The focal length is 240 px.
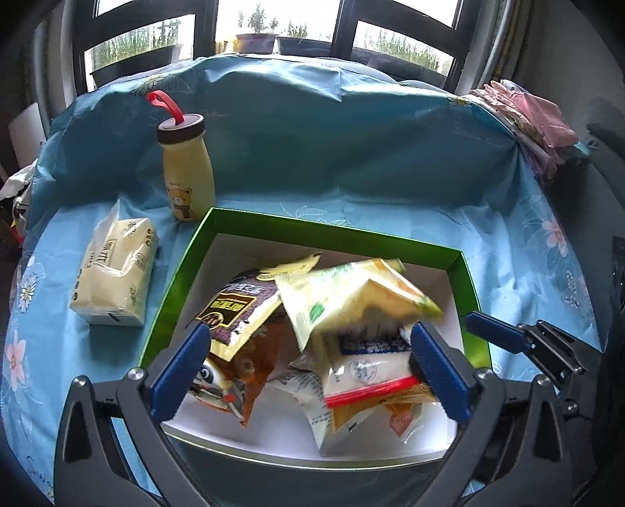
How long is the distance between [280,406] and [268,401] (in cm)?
1.1

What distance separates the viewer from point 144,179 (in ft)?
1.022

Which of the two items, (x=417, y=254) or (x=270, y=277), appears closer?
(x=270, y=277)

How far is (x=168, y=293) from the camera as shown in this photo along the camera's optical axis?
0.157m

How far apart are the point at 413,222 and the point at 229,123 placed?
0.333m

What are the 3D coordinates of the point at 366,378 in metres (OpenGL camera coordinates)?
(0.032, -0.076, -0.131)

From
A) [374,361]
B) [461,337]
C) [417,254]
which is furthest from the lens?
[417,254]

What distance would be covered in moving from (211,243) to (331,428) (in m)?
0.201

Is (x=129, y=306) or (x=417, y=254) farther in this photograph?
(x=417, y=254)

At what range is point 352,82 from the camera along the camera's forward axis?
34.5 centimetres

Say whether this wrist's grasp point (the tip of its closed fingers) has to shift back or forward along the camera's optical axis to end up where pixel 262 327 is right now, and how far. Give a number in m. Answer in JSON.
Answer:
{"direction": "forward", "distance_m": 0.042}

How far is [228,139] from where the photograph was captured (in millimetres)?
331

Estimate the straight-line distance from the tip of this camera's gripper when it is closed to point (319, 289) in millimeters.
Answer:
36

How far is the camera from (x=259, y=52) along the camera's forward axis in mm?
755

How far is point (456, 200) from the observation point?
15.81 inches

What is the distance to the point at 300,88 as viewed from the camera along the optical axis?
0.317 metres

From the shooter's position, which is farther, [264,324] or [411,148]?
[411,148]

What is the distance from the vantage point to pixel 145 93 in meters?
0.259

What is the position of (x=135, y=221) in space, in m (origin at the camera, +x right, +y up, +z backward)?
(-0.204, 0.039, -0.217)

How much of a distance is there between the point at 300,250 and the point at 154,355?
6.72 inches

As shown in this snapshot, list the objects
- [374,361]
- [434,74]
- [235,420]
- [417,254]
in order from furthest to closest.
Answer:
[434,74]
[417,254]
[235,420]
[374,361]

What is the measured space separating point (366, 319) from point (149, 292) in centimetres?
23.1

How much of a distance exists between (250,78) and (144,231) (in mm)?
286

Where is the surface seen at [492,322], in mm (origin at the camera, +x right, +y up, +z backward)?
(129, -49, -133)

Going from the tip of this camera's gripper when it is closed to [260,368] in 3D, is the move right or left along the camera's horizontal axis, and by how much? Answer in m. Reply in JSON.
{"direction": "left", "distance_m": 0.040}

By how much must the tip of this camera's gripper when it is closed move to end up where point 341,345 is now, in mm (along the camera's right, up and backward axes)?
(18, -23, -13)

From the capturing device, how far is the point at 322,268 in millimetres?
256
